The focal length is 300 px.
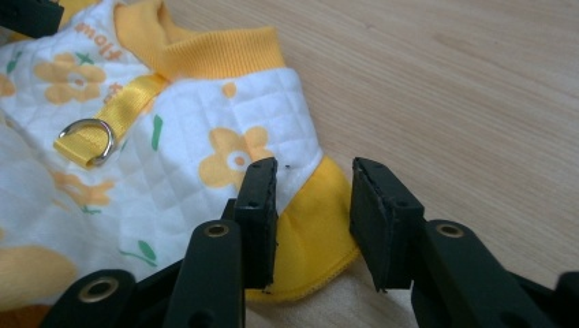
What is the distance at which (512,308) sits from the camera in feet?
0.153

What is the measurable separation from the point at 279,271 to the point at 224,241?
0.103 ft

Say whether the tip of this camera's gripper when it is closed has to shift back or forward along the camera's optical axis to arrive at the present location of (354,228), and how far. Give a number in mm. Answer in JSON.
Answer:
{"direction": "back", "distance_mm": 20}

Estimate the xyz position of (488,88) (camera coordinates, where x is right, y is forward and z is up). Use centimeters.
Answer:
(9.4, 13.9, 3.6)

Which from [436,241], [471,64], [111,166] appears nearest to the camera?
[436,241]

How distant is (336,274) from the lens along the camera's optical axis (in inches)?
3.76

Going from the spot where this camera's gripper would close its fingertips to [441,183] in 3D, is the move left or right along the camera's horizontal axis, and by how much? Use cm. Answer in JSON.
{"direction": "right", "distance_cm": 5.2}

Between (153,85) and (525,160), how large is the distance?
16.2 centimetres

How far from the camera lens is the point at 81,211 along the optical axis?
3.88 inches

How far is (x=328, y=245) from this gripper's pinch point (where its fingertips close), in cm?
2.8

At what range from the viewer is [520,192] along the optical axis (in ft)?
0.371

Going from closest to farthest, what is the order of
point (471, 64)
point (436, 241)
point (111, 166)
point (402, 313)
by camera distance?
point (436, 241), point (402, 313), point (111, 166), point (471, 64)

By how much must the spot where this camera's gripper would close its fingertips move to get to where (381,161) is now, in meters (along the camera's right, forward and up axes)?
(0.030, 0.013, 0.007)

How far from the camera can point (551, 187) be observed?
0.113 meters

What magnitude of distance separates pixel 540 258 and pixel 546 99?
0.247 feet

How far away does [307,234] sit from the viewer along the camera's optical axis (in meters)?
0.094

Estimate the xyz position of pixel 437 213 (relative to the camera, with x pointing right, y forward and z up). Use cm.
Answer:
(5.7, 11.2, -1.9)

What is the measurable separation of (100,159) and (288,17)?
0.132 meters

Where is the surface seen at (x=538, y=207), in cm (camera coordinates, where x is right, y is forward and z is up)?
(9.3, 11.0, -1.6)

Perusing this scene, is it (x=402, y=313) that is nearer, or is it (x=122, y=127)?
(x=402, y=313)

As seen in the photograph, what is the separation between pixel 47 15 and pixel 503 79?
0.243 m

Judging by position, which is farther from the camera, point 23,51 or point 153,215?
point 23,51

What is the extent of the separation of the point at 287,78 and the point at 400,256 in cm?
8.3

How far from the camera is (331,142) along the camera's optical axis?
133 millimetres

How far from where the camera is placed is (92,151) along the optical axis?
12.1cm

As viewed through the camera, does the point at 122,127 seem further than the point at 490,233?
Yes

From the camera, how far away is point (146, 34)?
0.149 m
